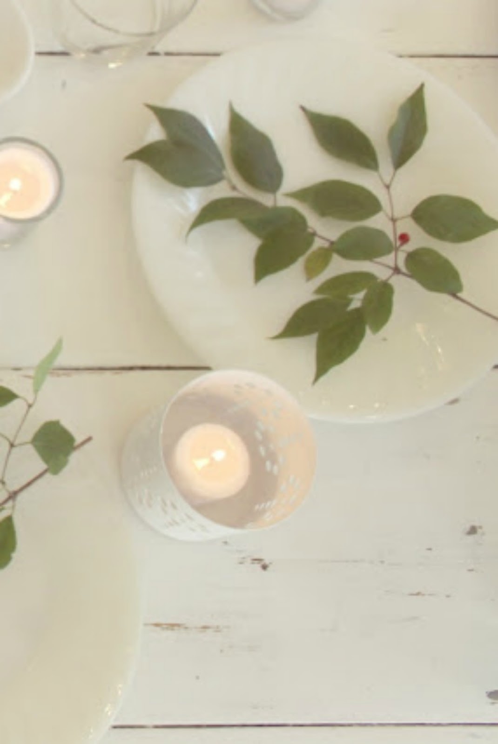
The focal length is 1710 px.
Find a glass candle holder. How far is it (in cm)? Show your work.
Position in the image: (220, 458)
Opposite edges: (126, 493), (310, 426)
Apparent size = √((310 - 126)² + (493 - 426)²) = 196 px
Actual size ≈ 9.4 cm
Depth = focal length × actual size / apparent size = 1710 × 9.4 / 196 = 82.0 cm
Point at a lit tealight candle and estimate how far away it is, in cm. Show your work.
Position in the image: (210, 463)
Opposite edges: (179, 489), (239, 437)
Apparent size = √((239 - 179)² + (489 - 437)²) = 79 px
Actual size ≈ 3.8 cm
Depth = focal length × actual size / apparent size = 1710 × 3.8 / 79 = 82.3 cm
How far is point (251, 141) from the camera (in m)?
0.862
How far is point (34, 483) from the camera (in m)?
0.809
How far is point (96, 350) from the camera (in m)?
0.862
